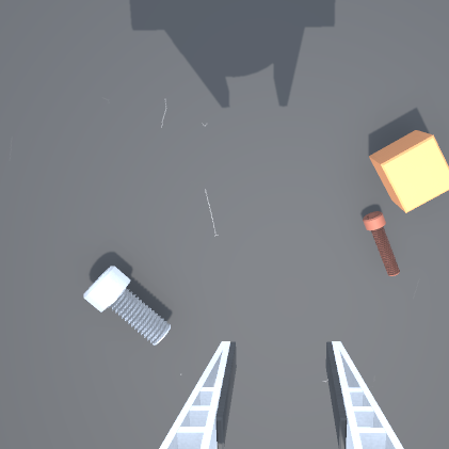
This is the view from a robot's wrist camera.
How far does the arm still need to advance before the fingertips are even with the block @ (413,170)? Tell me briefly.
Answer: 157 millimetres forward.
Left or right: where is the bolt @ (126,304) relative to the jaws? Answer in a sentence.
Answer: I'm going with left.
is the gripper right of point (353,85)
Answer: no
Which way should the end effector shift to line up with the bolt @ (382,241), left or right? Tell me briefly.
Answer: Going by the photo, right.
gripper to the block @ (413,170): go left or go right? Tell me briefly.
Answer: Hmm, right.
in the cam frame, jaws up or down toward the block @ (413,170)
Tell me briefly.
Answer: In the picture, up.
